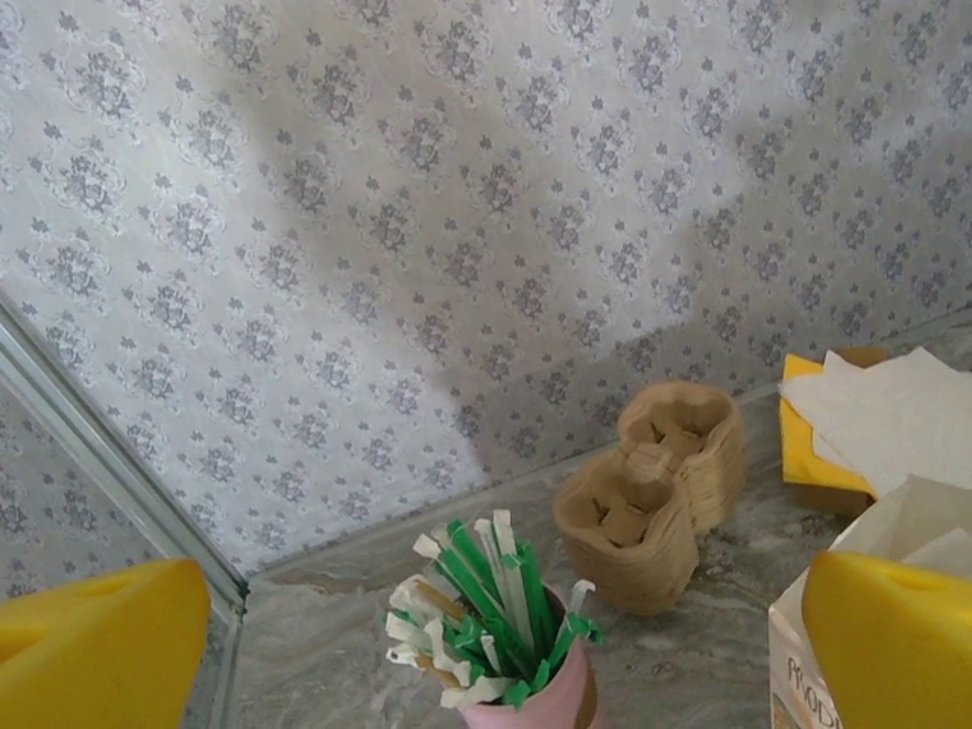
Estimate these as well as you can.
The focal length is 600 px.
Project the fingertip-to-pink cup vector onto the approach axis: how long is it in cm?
19.0 centimetres

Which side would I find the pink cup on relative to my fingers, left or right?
Right

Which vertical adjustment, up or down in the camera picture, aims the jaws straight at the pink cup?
Down

